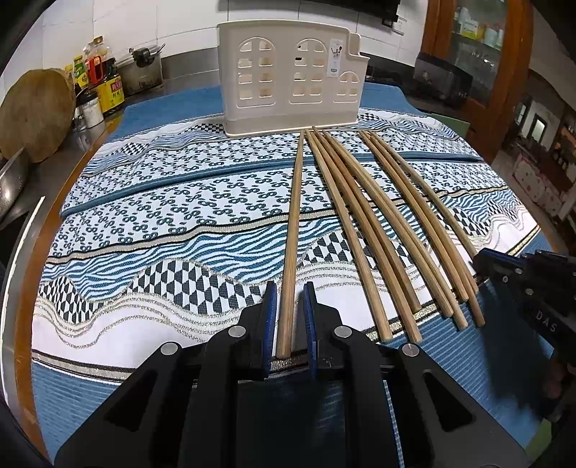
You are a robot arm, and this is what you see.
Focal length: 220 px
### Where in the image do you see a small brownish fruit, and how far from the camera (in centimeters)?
Small brownish fruit not found.

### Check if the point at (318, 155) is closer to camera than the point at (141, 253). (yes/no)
No.

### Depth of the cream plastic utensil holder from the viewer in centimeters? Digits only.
20.6

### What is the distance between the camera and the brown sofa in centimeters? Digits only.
Not found.

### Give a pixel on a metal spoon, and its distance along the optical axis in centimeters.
Not in frame.

